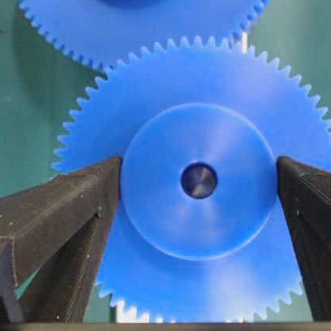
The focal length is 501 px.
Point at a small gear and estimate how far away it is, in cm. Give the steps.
Location: (199, 115)
Edge pixels: (156, 43), (255, 311)
Size in pixels = √((255 − 156)² + (311 − 43)²) = 286 px
Physical size ≈ 9.5 cm
Distance from the camera = focal length × physical size / size in pixels = 501 × 9.5 / 286 = 16.6 cm
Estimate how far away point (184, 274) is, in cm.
16.5
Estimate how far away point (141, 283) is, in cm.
16.6
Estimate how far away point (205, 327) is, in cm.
7.5
